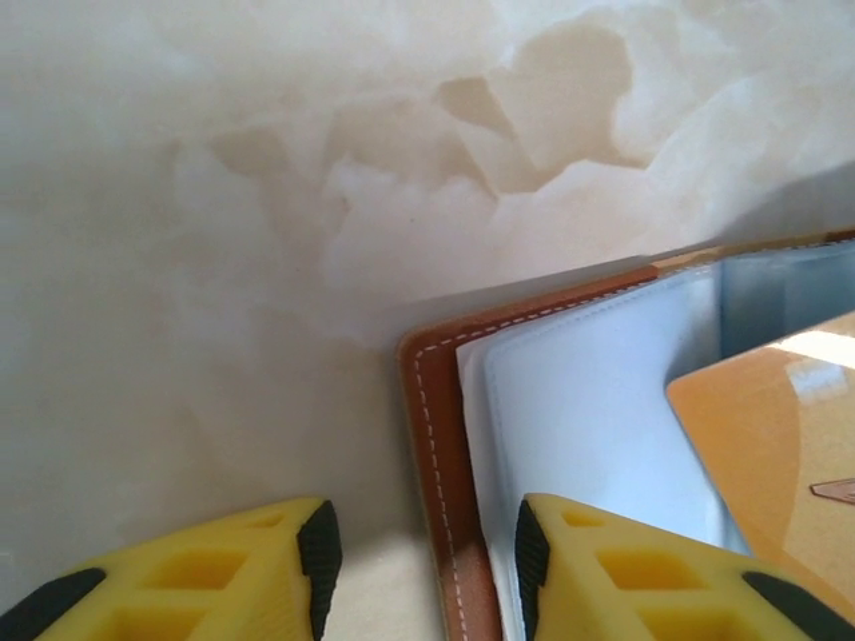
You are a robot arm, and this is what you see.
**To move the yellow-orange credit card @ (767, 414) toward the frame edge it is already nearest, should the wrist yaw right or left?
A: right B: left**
B

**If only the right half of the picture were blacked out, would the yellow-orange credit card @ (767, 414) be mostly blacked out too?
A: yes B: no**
A

